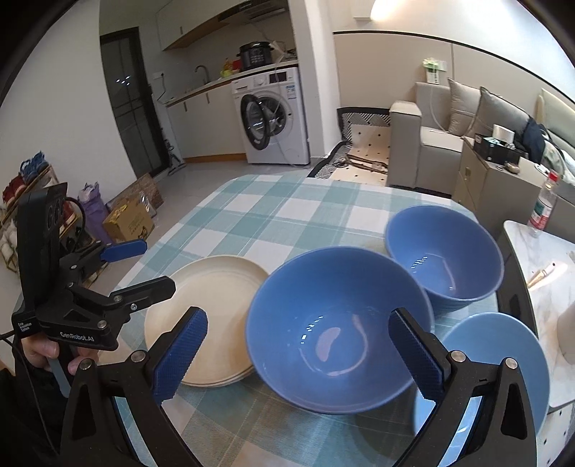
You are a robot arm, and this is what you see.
[request] Please tell me the depth of pixel (175, 194) as seen from the camera. Use feet. Round it. Digits only.
[reply] 6
[request] Please tell me the depth of pixel (382, 109) as seen from the camera. Use feet. Round it. Digits only.
[reply] 5
[request] Please tell me the depth of pixel (238, 303) as seen from the camera. Use feet. Round it. Digits only.
[reply] 1
[request] Please tell me the depth of pixel (247, 64) as seen from the camera. Use feet. Round it. Digits only.
[reply] 4
[request] Please tell me the depth of pixel (215, 130) as seen from the camera. Use feet. Round it. Digits only.
[reply] 6
[request] Is pixel (402, 309) further away from the camera than pixel (403, 396)? (yes/no)
[reply] No
[request] Distance between pixel (402, 309) and pixel (175, 194) please
Use feet. Round it. Digits only.
[reply] 7
[request] Checking: how far is pixel (247, 64) from pixel (403, 396)? Use feet. Round it. Digits only.
[reply] 7
